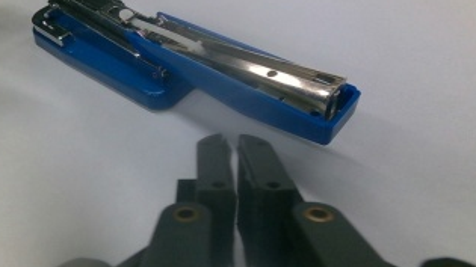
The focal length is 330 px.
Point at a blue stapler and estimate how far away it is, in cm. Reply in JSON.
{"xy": [154, 56], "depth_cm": 16.5}
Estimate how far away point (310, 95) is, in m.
0.118
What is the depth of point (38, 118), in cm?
18.0
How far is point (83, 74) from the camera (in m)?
0.201
